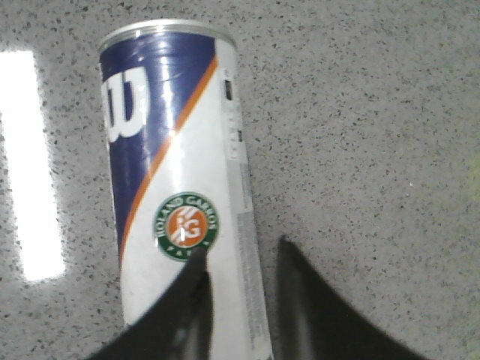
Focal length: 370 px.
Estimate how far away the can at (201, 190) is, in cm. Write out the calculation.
Real size ≈ 5.4 cm
Opposite edges: (113, 201), (249, 185)
Size in pixels = √((249 - 113)² + (201 - 185)²) = 137 px
Depth = focal length · real size / size in pixels = 370 · 5.4 / 137 = 14.6 cm
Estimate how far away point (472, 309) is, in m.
0.298
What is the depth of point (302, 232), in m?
0.261
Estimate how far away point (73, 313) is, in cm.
21.4
